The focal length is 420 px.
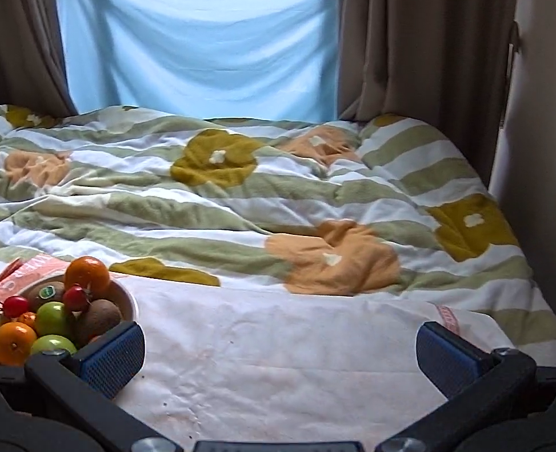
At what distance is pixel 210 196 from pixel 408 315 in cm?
66.3

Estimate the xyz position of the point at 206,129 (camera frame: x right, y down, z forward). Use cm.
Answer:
(-21.6, -29.3, 125.9)

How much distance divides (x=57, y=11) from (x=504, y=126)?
1769 mm

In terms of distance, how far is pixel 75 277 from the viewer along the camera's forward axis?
1.552 ft

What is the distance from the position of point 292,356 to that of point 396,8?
3.568ft

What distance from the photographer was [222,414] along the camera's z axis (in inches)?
15.87

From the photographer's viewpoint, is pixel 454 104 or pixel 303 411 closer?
pixel 303 411

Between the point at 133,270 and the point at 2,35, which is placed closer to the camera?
the point at 133,270

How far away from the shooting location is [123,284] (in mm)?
562

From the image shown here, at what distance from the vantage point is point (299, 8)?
56.48 inches

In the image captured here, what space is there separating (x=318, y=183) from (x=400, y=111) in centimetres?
47.0

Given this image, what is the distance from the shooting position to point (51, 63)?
4.789ft

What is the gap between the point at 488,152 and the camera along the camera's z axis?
1.411 m

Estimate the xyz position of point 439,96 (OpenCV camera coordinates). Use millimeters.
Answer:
(541, -433, 1309)

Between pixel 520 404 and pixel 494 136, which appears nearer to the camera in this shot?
pixel 520 404

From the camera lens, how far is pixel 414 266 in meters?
0.849

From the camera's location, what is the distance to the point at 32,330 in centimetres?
42.4
